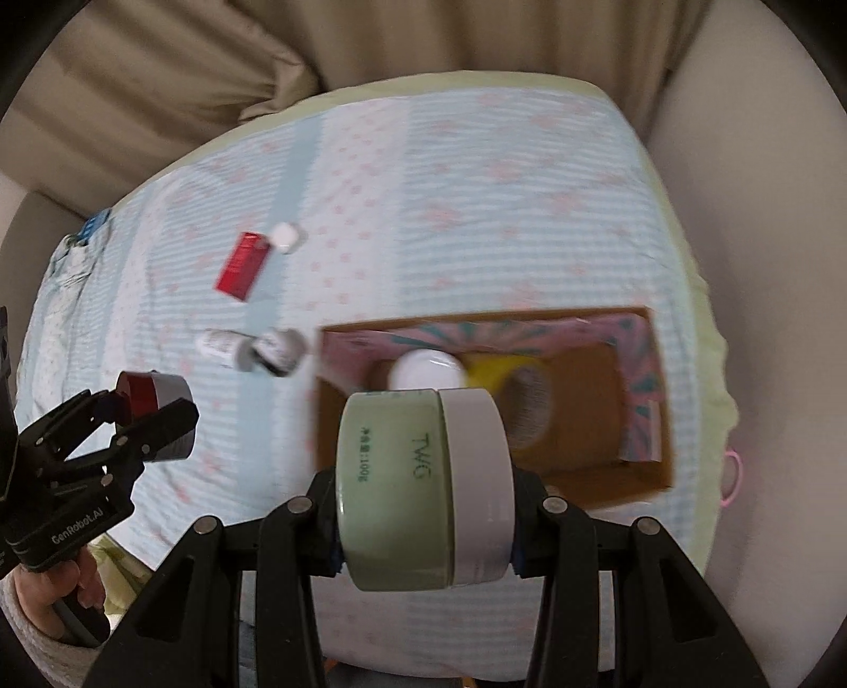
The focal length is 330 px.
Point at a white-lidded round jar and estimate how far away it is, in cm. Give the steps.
Position in the image: (426, 367)
Opposite edges: (390, 370), (463, 368)
Apparent size = √((463 − 390)² + (370 − 368)²) = 73 px
Real size ≈ 6.9 cm
Distance = focal length × real size / apparent size = 330 × 6.9 / 73 = 31.2 cm
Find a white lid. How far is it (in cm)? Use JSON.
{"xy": [480, 492], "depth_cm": 7.1}
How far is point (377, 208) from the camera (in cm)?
41.7
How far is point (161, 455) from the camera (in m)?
0.112
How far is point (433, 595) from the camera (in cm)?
29.5
